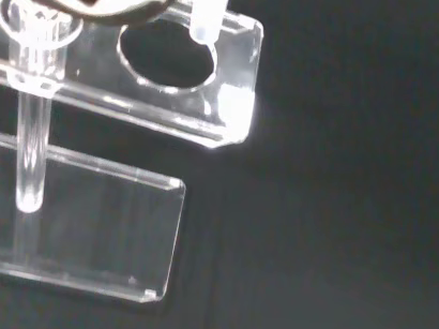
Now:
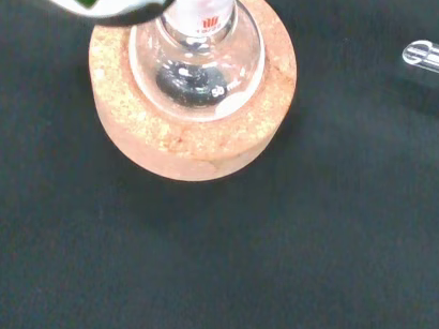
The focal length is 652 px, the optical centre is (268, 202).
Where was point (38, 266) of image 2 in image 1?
out of view
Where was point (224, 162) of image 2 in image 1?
out of view
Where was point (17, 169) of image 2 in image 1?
out of view
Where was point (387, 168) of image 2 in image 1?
out of view
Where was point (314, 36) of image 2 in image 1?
out of view
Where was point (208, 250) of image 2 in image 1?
out of view
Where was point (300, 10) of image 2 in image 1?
out of view
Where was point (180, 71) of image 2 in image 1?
out of view
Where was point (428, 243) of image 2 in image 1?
out of view
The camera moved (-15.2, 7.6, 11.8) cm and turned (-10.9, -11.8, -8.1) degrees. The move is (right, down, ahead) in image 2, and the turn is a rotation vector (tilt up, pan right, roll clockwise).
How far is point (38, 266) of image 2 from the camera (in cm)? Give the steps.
Match in image 1: out of view, so can't triangulate
Depth by eye ~ 24.6 cm
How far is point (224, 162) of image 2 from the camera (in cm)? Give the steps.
Match in image 1: out of view, so can't triangulate
Depth by eye ~ 24.9 cm
